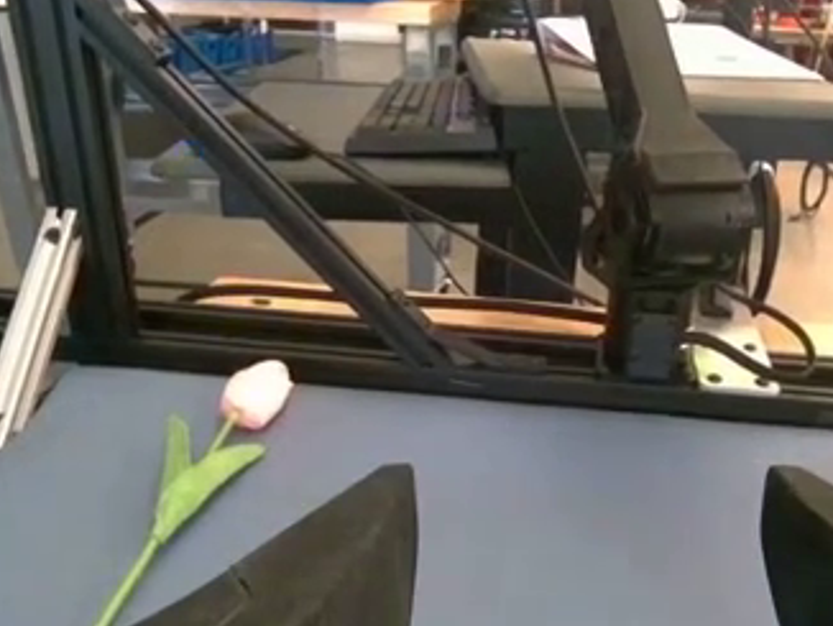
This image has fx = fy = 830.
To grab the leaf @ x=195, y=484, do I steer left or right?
Left.
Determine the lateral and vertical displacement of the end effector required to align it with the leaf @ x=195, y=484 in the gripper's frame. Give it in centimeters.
17.1 cm left and 14.3 cm down.
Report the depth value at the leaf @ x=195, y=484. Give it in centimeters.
Approximately 40.6 cm.
